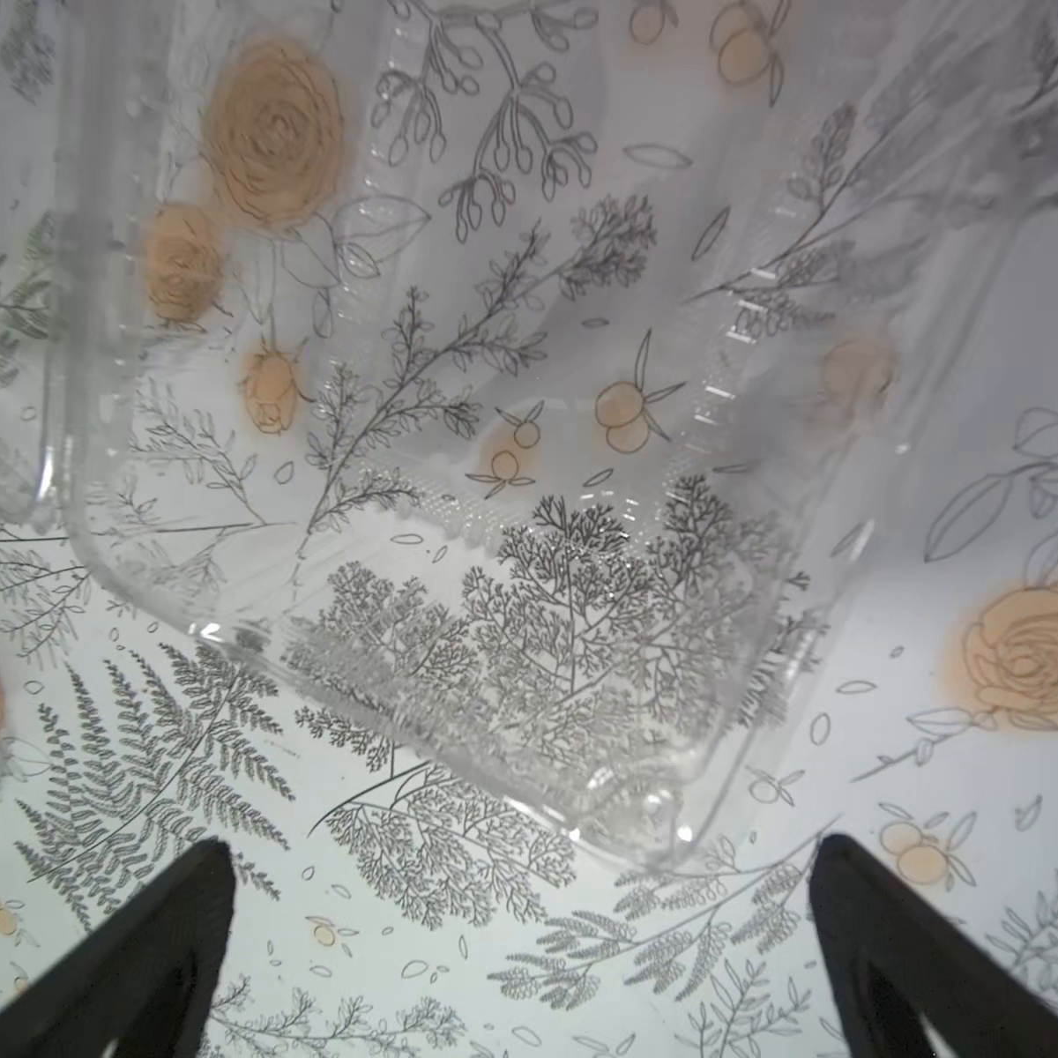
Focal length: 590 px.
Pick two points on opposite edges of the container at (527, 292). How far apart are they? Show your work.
Physical size ≈ 22.5 cm
Edge pixels: (68, 432), (915, 432)
Size in pixels = 915 - 68 = 847 px
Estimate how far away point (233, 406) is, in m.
0.163
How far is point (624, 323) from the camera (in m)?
0.131
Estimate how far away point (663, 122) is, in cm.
12.1
